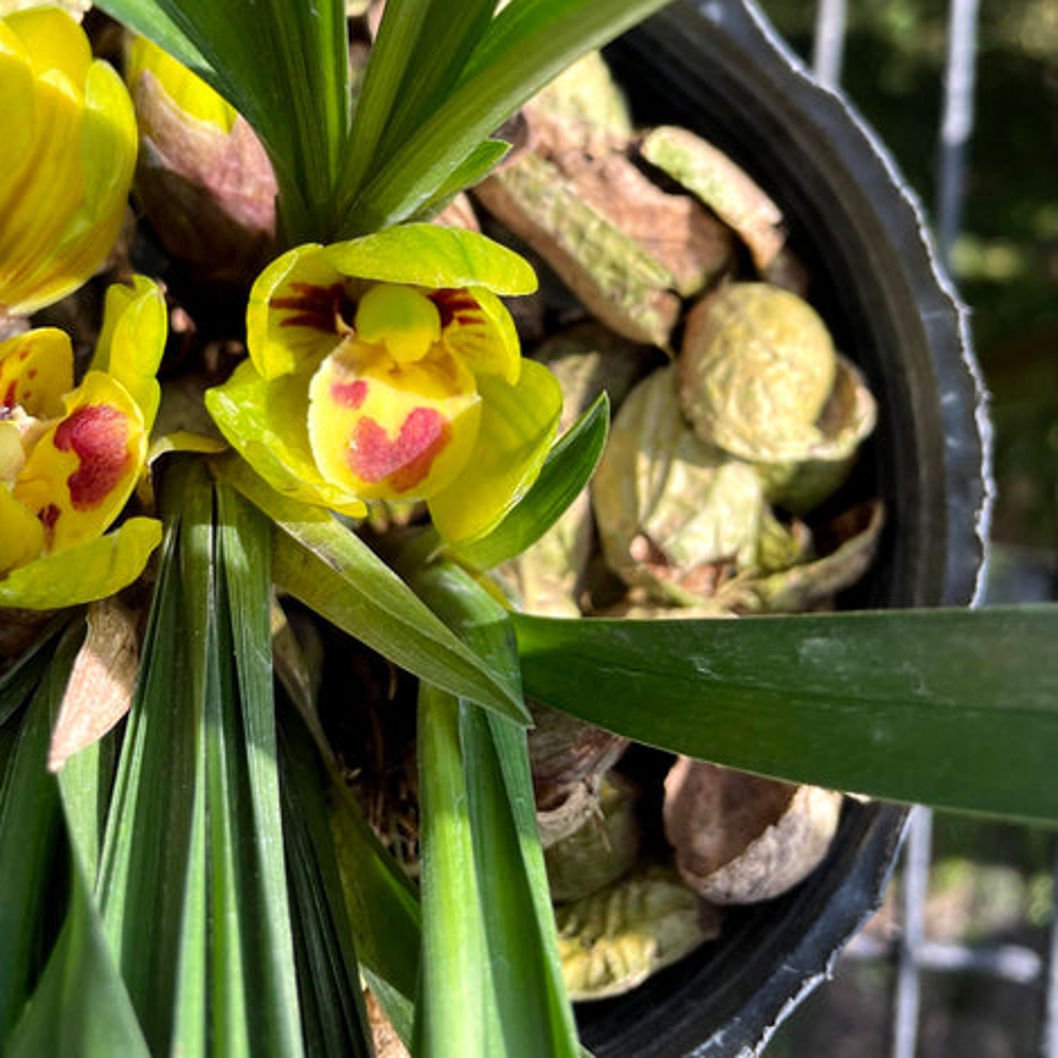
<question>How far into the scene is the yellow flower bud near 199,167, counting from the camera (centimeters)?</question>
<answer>The yellow flower bud near 199,167 sits about 28.1 cm away.</answer>
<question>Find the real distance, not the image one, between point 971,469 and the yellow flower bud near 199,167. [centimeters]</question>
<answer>11.3 cm or so.</answer>
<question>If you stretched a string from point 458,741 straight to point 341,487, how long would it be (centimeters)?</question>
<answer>3.6 cm or so.</answer>
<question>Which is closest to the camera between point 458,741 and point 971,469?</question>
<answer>Point 458,741 is nearer the lens.</answer>
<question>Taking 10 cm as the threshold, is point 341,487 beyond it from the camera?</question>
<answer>Yes.</answer>
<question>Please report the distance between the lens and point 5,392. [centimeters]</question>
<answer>Close to 26.2 cm.</answer>
